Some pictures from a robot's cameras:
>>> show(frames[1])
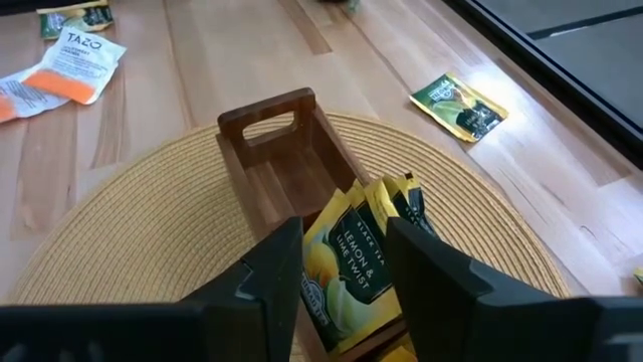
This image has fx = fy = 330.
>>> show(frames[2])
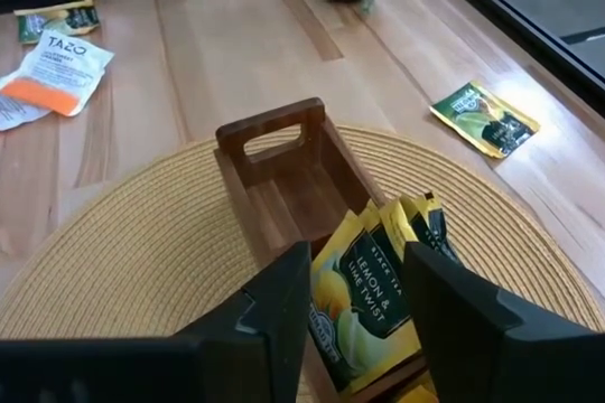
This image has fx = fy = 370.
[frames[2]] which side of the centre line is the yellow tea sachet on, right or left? Right
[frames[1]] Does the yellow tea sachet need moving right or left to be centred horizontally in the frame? Left
